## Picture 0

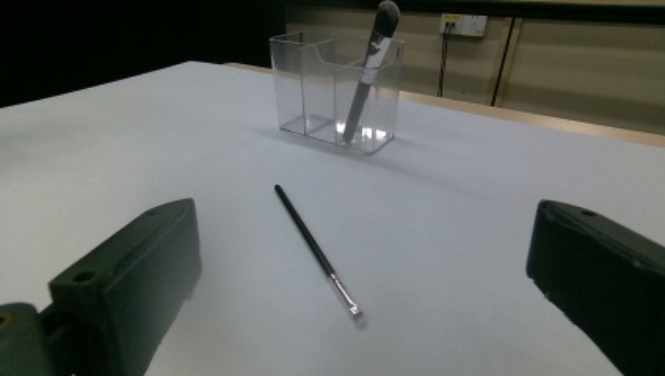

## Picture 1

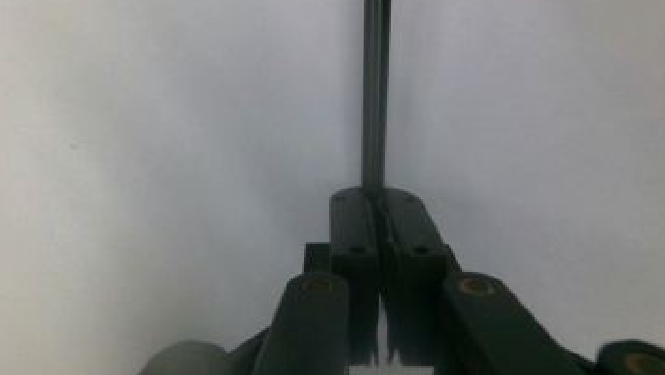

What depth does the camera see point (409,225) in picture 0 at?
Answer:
25.2 cm
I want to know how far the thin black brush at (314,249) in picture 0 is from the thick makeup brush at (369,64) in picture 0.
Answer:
17.2 cm
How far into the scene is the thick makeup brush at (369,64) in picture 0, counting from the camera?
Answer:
29.9 cm
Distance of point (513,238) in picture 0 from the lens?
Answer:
23.7 cm
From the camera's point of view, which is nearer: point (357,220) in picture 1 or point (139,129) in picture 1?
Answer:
Point (357,220) in picture 1
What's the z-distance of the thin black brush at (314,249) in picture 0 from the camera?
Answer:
22.7 cm
